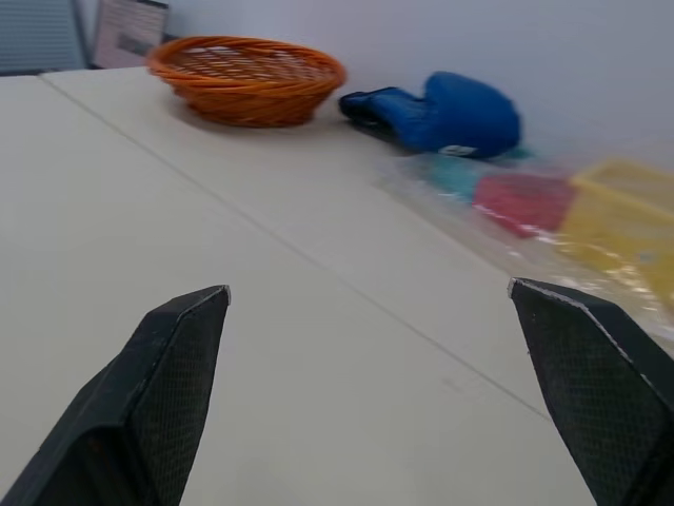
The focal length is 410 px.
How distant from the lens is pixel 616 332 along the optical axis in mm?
68

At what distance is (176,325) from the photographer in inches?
2.82

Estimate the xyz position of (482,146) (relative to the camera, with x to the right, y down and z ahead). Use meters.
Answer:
(0.172, -0.130, 0.490)

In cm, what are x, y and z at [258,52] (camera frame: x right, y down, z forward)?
(-14.4, -35.4, 71.0)

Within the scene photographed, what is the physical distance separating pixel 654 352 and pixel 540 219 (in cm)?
39.8

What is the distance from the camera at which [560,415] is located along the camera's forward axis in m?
0.08

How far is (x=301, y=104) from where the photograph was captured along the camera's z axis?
1.864ft

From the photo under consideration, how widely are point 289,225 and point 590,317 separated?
1.112ft

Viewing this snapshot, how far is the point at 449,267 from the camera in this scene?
0.38m

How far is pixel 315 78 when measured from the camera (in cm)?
67.3

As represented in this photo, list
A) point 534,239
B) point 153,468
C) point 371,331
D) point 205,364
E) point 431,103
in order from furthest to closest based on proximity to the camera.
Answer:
1. point 431,103
2. point 534,239
3. point 371,331
4. point 205,364
5. point 153,468

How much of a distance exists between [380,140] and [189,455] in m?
0.59

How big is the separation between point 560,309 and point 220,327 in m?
0.07

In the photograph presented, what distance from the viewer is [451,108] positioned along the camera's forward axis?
47.8cm

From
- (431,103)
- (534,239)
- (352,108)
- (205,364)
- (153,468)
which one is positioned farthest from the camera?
(352,108)

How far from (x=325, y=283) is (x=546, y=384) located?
0.26 metres

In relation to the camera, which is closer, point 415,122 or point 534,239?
point 534,239

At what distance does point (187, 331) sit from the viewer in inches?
2.93

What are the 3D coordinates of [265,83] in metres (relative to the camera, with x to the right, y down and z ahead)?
(-0.095, -0.218, 0.519)

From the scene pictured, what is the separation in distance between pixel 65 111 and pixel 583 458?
0.67 meters

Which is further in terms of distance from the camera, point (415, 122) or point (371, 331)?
point (415, 122)

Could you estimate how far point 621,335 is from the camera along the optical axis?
6.7 centimetres
